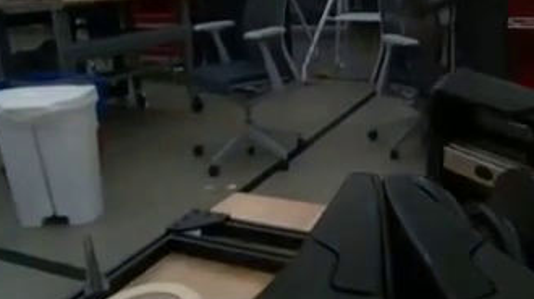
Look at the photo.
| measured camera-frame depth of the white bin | 2.28 meters |
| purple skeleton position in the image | No purple skeleton in this image |
